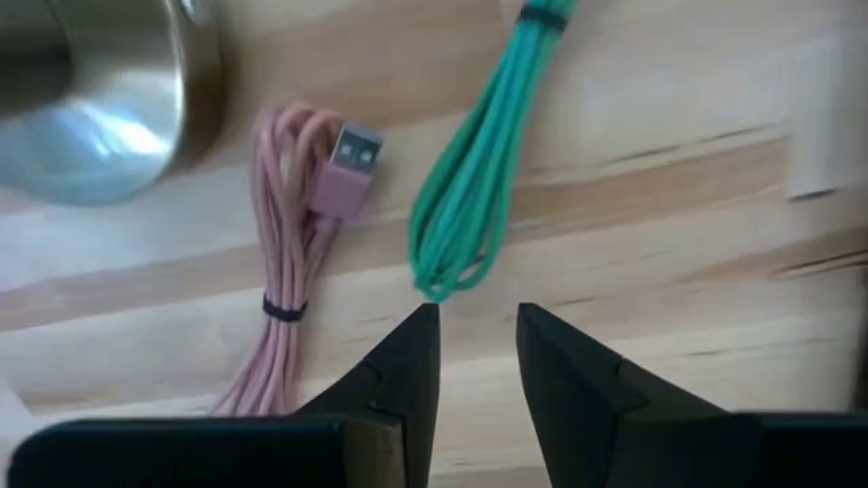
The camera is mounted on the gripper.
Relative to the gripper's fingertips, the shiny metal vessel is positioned 4 inches left, 2 inches up and 1 inch forward.
